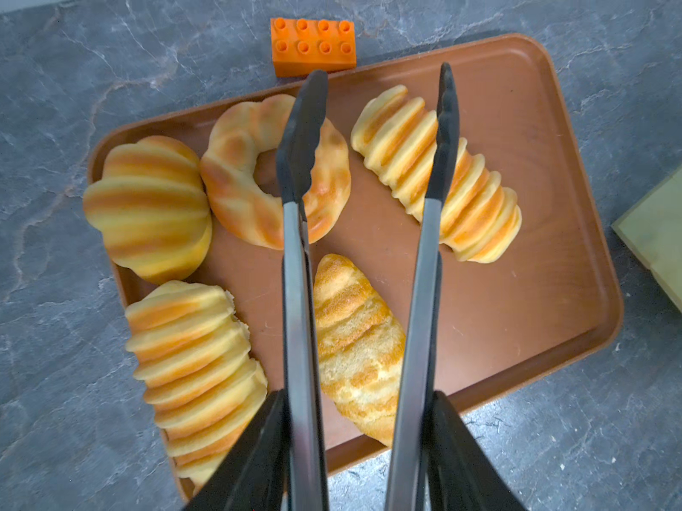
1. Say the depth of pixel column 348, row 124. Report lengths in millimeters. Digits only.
231
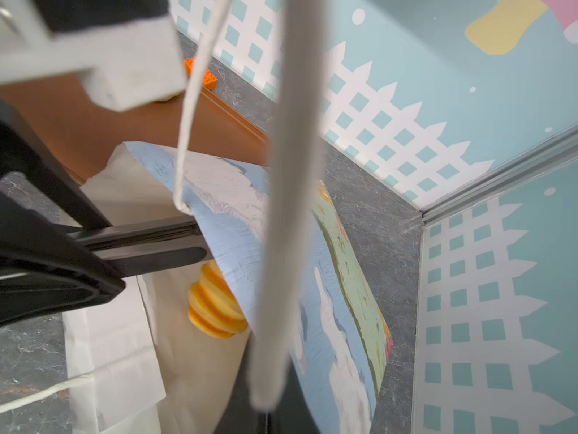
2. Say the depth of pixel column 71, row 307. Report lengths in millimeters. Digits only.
107
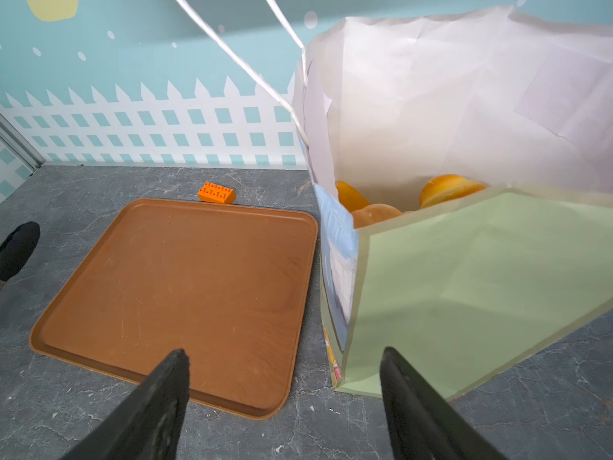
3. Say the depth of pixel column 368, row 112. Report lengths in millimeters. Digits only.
256
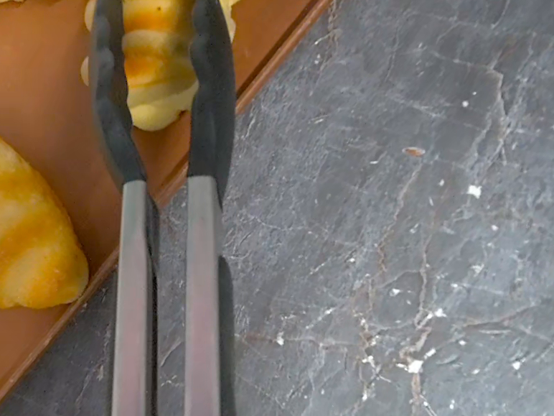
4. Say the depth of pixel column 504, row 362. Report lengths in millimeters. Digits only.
185
